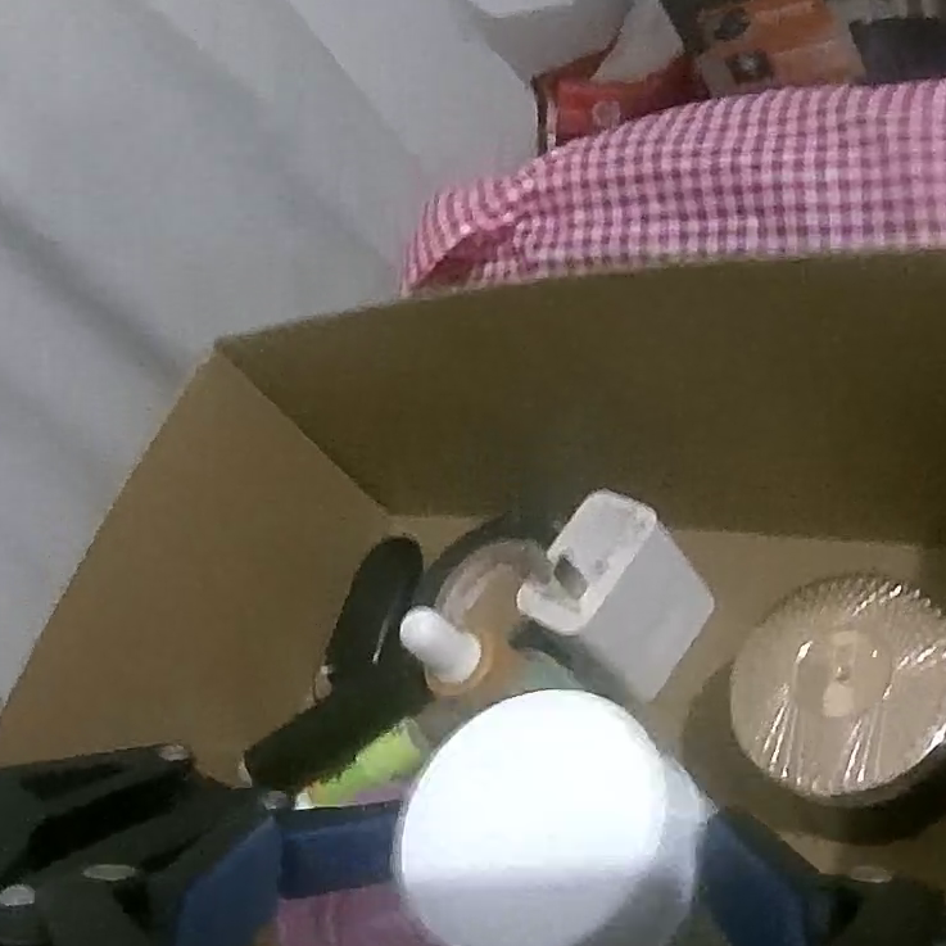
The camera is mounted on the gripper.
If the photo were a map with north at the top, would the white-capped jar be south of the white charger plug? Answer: yes
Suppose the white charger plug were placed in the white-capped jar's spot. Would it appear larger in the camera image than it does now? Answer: yes
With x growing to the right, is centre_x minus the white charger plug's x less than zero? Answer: yes
